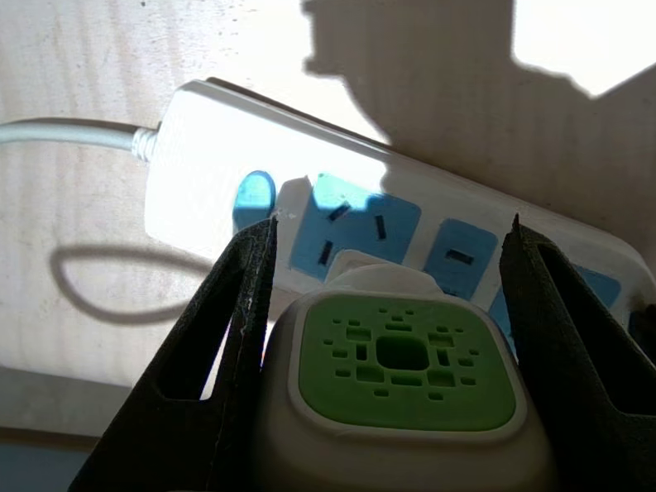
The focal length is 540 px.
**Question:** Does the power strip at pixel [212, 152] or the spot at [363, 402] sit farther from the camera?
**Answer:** the power strip at pixel [212, 152]

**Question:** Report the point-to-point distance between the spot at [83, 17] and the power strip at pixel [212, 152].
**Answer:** 78 millimetres

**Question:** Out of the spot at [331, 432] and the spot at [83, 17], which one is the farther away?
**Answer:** the spot at [83, 17]

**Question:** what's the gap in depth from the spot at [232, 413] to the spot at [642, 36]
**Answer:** 103 millimetres

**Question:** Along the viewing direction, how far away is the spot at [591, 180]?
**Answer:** 196 millimetres

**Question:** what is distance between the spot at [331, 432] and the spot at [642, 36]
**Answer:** 179 millimetres

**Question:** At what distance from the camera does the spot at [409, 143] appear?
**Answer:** 201 millimetres

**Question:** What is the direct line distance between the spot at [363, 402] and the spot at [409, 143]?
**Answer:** 140 millimetres

